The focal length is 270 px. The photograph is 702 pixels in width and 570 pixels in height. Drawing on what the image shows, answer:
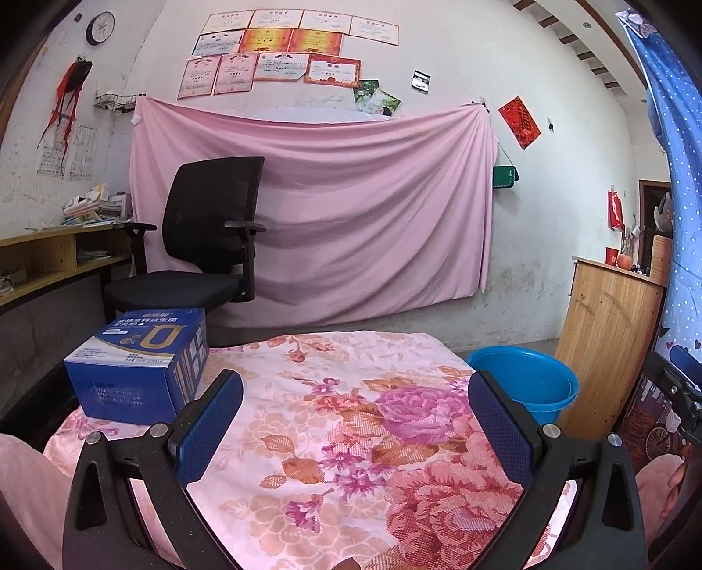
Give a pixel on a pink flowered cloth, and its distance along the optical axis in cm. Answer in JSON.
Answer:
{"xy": [351, 439], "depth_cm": 23.4}

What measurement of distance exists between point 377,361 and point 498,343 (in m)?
1.539

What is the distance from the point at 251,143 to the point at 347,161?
434 mm

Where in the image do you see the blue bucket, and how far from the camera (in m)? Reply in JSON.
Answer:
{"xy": [527, 386], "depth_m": 0.539}

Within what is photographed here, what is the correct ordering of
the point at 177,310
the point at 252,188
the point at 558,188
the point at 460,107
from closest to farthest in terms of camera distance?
the point at 177,310, the point at 252,188, the point at 460,107, the point at 558,188

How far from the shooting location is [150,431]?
5.7cm

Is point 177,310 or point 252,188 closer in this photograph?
point 177,310

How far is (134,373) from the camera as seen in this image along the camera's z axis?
0.587 feet

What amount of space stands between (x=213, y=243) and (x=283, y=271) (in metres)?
0.332

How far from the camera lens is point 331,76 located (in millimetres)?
1003

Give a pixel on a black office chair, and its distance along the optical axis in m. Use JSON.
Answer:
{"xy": [206, 258], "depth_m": 0.984}

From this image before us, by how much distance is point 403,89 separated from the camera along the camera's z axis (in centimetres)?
108.7

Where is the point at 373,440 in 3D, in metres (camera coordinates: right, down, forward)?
(0.021, 0.140, 0.233)

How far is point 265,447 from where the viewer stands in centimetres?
20.9

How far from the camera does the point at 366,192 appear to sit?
45.56 inches

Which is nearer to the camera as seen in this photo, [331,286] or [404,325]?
[331,286]

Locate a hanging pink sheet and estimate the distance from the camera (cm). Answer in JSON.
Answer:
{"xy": [351, 210], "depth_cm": 115.1}

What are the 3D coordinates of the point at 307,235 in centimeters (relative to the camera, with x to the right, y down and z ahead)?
(-19.5, -26.3, 114.6)

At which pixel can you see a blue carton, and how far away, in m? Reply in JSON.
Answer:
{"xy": [141, 366], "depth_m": 0.181}

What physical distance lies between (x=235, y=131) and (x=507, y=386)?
1.360 meters

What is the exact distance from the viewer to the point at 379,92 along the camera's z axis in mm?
1072

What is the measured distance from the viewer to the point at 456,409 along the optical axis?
0.289 meters
